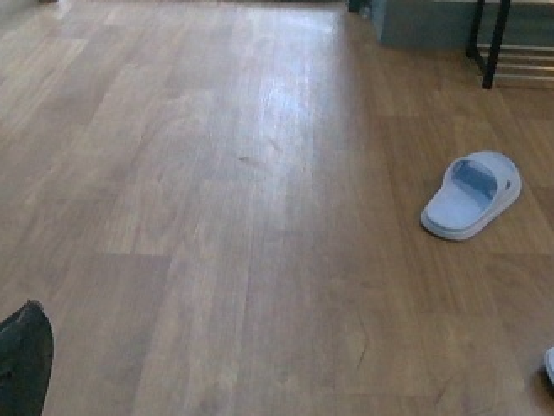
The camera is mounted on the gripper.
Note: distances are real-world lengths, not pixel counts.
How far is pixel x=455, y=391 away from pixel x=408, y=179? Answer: 41.7 cm.
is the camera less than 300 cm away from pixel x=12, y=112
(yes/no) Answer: Yes.
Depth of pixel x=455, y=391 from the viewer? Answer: 71.6 cm.
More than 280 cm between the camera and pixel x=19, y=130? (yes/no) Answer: No.
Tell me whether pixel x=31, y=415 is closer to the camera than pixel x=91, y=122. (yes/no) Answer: Yes.
